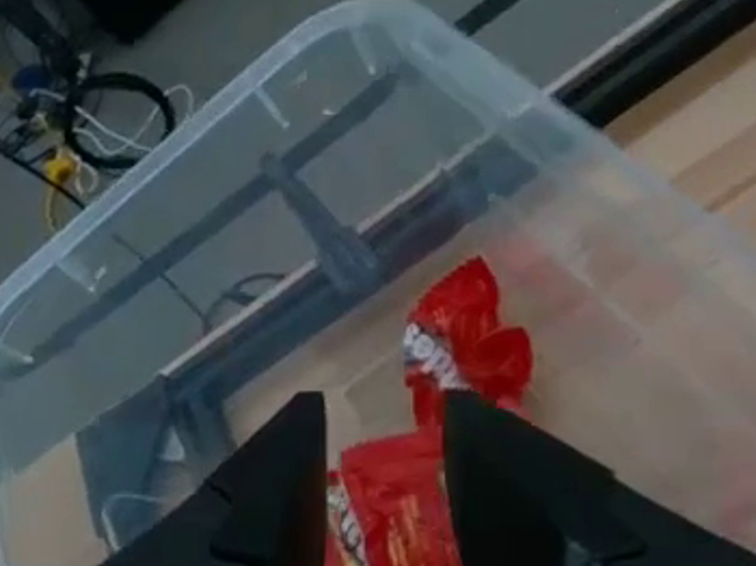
For the fingers to line up with the red candy packet at 467,353, the hand should shift 1.9 in right.
The axial distance from the jaws to the red candy packet at 467,353 is 5.7 in.
